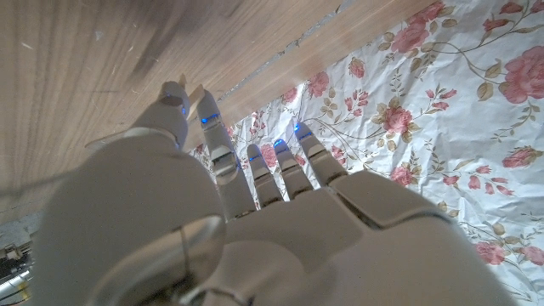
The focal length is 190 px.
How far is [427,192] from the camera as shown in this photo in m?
0.426

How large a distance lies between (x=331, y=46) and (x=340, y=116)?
7.36 inches

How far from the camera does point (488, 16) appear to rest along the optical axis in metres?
0.335

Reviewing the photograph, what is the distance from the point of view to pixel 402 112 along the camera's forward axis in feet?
1.378

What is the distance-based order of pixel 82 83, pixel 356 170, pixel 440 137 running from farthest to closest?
pixel 356 170, pixel 440 137, pixel 82 83

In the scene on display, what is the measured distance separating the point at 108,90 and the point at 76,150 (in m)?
0.175

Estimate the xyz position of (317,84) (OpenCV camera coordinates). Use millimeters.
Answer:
(135, -182, 518)

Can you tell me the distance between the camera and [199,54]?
7.62 inches

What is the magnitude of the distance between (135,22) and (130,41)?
1.8 cm

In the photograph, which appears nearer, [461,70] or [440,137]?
[461,70]

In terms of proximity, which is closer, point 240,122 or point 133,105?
point 133,105

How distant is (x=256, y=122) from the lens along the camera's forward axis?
0.650m

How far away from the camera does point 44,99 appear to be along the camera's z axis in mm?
158

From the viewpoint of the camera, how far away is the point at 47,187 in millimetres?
403

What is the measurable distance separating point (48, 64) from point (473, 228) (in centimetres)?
66.3

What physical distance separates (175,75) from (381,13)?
327 mm

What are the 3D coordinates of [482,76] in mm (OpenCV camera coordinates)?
(388, -134, 345)

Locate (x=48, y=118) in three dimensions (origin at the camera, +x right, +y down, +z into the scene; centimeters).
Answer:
(-21.2, -3.4, 18.4)

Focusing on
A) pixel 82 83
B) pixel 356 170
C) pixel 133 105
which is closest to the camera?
pixel 82 83

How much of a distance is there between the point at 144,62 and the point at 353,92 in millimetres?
447

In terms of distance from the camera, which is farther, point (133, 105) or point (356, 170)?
point (356, 170)

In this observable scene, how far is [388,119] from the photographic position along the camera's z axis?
438 millimetres

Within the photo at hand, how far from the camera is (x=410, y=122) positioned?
41.6 cm
